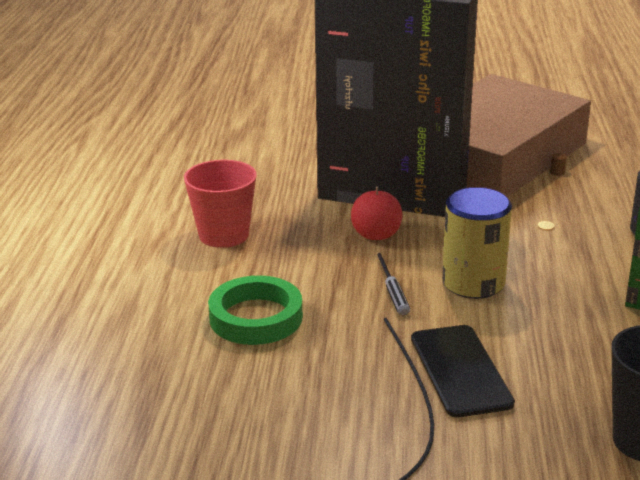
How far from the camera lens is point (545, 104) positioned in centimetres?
159.1

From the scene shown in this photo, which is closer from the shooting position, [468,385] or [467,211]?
[468,385]

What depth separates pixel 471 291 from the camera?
1266 millimetres

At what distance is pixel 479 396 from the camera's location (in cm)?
110.4

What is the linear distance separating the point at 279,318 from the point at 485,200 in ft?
0.885

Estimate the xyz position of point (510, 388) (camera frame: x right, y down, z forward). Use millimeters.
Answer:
(194, 152, 1128)

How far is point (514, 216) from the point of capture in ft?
4.742

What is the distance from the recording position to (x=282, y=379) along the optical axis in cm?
114.6

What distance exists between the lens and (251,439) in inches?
41.88

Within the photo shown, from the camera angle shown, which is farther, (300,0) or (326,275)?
(300,0)

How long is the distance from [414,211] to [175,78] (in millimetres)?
616

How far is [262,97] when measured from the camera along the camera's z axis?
180.8 cm

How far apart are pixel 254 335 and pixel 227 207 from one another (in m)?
0.213

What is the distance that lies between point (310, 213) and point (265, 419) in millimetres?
428

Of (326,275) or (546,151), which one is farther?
(546,151)

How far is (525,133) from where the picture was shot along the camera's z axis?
1.504 meters

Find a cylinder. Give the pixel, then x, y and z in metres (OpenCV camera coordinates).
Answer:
(558, 164), at (0.332, -0.105, 1.538)

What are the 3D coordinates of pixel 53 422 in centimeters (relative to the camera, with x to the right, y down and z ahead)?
(-26.3, 18.0, 109.0)
